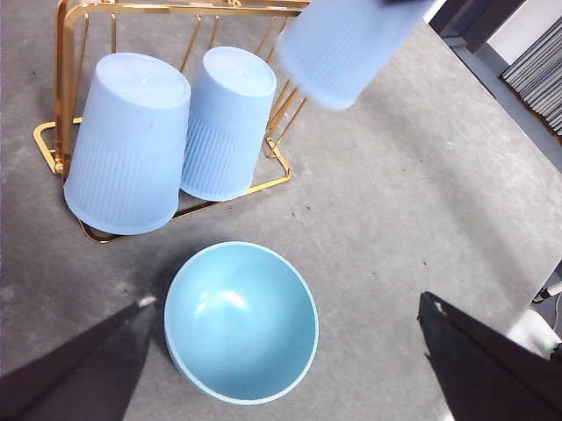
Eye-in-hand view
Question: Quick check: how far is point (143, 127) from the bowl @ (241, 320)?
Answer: Roughly 7.1 inches.

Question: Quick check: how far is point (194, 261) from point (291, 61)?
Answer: Roughly 6.5 inches.

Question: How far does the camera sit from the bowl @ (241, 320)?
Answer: Roughly 13.4 inches.

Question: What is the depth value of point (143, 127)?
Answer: Roughly 9.8 inches.

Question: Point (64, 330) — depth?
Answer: Roughly 11.5 inches.

